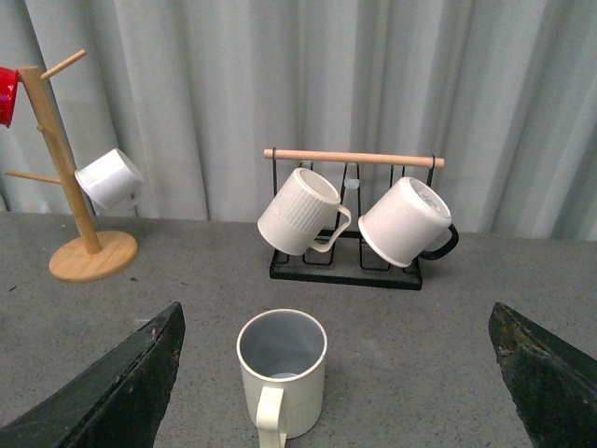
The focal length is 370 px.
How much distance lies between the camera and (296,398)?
0.32m

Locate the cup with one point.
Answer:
(283, 372)

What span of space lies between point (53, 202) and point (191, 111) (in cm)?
35.8

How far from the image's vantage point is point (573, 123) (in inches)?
22.44

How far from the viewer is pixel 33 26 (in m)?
0.55

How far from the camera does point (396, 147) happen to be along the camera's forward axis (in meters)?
0.64

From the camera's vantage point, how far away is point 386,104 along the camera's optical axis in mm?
618

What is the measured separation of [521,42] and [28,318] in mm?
781

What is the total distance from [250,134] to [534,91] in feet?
1.50

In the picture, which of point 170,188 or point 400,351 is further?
point 170,188

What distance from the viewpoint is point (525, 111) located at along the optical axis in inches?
23.25

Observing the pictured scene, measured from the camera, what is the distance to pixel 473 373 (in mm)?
415

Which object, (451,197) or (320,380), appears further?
(451,197)

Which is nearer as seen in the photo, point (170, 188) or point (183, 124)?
point (183, 124)

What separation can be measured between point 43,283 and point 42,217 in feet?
0.77

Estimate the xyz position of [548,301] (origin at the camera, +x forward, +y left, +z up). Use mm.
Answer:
(519, -351, -104)

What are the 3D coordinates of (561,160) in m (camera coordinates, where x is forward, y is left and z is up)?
(0.601, -0.428, 0.112)

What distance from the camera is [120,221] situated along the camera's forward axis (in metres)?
0.71
